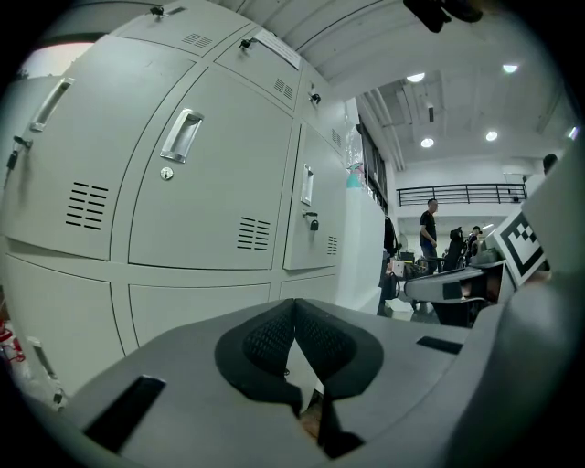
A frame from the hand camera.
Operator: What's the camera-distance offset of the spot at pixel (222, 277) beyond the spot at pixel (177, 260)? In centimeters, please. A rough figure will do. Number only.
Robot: 5
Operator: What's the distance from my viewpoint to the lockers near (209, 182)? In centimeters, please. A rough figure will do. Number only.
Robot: 21
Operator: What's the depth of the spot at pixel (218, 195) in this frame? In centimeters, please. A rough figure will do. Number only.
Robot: 23
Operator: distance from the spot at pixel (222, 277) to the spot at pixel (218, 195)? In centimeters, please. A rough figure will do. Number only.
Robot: 15
